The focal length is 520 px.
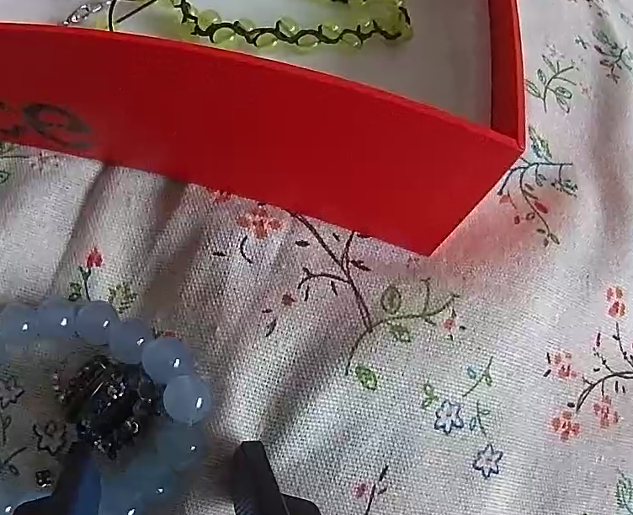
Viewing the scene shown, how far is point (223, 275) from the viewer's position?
134 millimetres

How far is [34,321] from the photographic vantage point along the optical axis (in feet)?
0.398

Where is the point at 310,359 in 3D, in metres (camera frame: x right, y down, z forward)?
(-0.001, 0.025, 0.126)

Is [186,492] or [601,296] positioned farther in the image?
[601,296]

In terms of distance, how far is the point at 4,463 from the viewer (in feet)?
0.354

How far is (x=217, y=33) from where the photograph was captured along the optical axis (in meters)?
0.115

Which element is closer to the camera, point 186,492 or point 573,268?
point 186,492

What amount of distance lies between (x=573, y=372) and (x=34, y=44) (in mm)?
170

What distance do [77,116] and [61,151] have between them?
0.082 ft

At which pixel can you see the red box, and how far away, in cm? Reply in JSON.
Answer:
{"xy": [186, 129], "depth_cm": 11.9}

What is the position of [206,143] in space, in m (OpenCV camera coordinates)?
(-0.026, -0.028, 0.123)

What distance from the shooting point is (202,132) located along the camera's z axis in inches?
4.68

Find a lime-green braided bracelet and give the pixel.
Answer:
(287, 11)

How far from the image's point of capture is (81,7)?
0.389 ft

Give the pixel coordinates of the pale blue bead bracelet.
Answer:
[187,399]

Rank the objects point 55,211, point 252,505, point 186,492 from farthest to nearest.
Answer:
point 55,211 > point 186,492 > point 252,505

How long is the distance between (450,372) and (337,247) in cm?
4.6

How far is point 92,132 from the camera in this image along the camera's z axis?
0.419ft

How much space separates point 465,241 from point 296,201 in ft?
0.173

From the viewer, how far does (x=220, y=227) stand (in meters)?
0.139
